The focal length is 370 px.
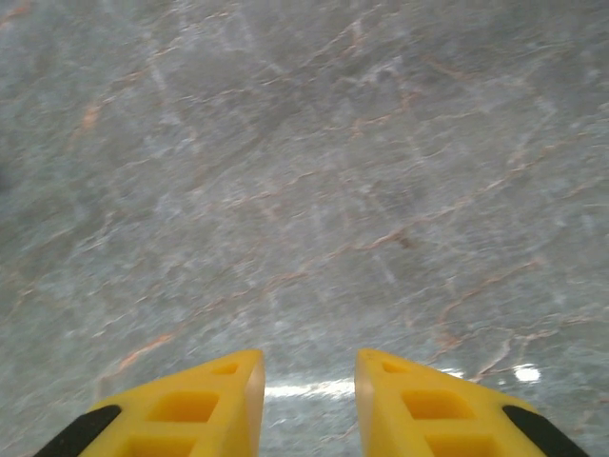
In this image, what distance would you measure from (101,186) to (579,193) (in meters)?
0.305

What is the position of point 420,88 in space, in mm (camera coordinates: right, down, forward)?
(64, -79, 213)

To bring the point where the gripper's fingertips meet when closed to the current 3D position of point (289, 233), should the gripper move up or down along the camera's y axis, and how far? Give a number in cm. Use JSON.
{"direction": "up", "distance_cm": 3.0}

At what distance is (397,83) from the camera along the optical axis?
0.216 m

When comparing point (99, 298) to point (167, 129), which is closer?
point (167, 129)

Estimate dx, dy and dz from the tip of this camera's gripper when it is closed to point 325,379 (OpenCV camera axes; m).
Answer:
(0.011, 0.064, 0.146)

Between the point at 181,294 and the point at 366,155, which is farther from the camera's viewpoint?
the point at 181,294

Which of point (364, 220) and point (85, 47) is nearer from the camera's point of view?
point (364, 220)

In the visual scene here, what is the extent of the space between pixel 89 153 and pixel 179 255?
0.102 metres

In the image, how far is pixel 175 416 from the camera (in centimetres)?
7.1

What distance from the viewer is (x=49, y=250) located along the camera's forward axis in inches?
11.17

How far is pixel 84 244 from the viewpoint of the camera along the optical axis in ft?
0.905

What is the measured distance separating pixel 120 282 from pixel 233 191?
112 millimetres

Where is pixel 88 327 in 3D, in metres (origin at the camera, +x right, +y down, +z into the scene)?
(-0.168, 0.078, 0.281)

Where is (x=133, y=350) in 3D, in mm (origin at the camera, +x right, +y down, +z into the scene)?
(-129, 92, 272)

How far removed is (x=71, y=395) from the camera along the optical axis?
0.289 meters

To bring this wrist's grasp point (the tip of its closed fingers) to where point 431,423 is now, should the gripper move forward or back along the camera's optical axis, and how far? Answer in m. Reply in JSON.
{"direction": "back", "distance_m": 0.035}

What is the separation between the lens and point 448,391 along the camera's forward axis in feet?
0.225

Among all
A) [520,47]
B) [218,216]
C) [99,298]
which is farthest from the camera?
[99,298]

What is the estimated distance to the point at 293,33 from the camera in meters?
0.228

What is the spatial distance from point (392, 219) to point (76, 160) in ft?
0.758

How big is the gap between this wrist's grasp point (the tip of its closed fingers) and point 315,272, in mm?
142

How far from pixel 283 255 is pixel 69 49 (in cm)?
21.6

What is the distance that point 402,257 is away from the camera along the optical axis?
0.222 meters

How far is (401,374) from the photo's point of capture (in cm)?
7.4

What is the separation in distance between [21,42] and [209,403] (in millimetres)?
332

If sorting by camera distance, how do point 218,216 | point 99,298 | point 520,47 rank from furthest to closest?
point 99,298, point 218,216, point 520,47
